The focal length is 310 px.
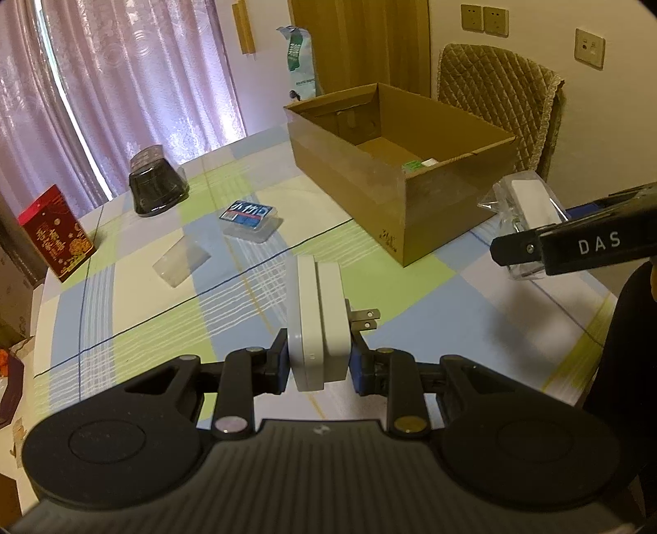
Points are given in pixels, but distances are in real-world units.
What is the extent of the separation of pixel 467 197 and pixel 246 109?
1.319 m

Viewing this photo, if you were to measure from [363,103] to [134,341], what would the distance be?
0.582m

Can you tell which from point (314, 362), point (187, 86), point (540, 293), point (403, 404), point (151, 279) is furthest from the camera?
point (187, 86)

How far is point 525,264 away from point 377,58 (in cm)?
87.5

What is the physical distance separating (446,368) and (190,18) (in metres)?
1.607

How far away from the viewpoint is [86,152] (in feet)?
3.598

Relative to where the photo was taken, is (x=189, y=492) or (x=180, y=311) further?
(x=180, y=311)

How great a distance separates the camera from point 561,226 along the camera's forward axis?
0.107 m

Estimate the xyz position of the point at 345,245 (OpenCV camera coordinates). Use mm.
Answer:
(33, -22, 417)

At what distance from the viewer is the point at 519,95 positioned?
60.3cm

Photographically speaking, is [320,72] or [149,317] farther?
[320,72]

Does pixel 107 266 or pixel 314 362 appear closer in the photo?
pixel 314 362

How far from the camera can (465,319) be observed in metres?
0.308

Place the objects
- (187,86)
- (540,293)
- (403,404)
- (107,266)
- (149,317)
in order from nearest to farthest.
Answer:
(403,404)
(540,293)
(149,317)
(107,266)
(187,86)

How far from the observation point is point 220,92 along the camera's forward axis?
131.0 cm

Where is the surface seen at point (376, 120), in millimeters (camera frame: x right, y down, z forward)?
(118, -303, 601)

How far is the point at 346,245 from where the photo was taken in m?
0.418

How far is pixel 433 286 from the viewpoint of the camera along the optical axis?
34.7 cm

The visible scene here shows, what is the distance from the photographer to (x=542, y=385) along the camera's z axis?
0.768ft

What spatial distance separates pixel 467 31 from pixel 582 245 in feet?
3.172

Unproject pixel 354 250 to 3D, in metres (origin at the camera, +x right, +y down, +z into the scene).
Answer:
(0.044, -0.016, 0.409)

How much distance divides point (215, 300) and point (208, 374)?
0.302 m

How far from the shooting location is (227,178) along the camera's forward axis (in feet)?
1.974
